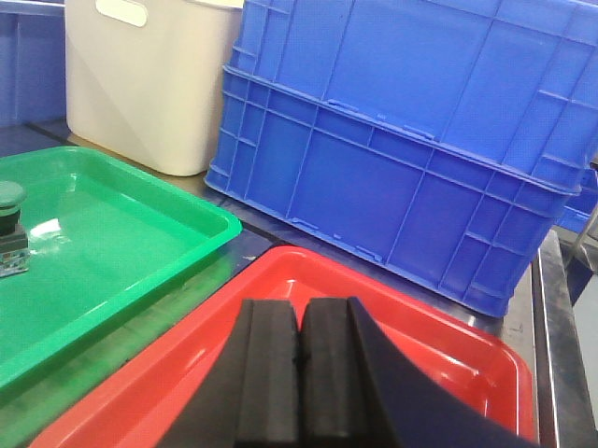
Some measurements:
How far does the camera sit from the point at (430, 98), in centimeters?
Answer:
About 47.0 cm
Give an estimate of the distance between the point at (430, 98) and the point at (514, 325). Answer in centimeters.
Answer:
About 26.1 cm
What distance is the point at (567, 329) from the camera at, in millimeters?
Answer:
About 492 mm
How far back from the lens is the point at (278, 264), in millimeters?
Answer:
About 454 mm
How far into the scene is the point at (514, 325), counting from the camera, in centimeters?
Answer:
About 50.4 cm
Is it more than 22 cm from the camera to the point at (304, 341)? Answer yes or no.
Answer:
No
